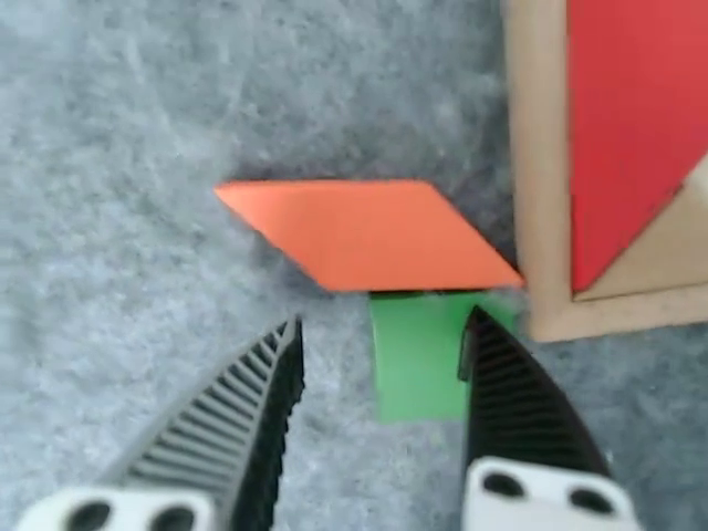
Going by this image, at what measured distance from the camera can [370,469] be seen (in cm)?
14.8

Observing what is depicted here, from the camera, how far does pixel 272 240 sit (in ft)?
0.38

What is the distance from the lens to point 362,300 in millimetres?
130

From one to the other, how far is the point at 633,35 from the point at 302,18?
0.221ft

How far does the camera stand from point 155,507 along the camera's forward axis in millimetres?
69

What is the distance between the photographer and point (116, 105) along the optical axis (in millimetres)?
113

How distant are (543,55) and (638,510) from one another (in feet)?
0.45

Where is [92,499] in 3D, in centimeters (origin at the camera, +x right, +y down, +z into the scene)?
(-3.7, 3.3, 7.1)

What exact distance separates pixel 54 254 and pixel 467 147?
4.13 inches

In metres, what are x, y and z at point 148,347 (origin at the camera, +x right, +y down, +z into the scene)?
(-0.055, 0.022, 0.135)

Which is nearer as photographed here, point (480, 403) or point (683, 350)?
point (480, 403)

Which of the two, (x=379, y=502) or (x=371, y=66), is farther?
(x=379, y=502)

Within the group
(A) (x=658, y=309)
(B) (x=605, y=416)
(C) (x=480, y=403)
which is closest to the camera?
(C) (x=480, y=403)

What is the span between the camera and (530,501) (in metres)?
0.07

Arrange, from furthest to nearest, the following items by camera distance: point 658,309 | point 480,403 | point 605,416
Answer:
point 605,416 > point 658,309 > point 480,403

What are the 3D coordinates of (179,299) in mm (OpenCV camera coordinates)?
(-45, 8, 130)

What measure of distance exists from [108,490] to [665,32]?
5.04 inches

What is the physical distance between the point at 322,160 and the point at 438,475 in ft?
0.32

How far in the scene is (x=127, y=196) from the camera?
0.12 m

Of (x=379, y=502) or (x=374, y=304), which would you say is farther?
(x=379, y=502)

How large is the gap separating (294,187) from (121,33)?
49 mm

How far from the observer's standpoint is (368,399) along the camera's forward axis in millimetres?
141

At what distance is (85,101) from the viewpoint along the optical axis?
0.371 ft
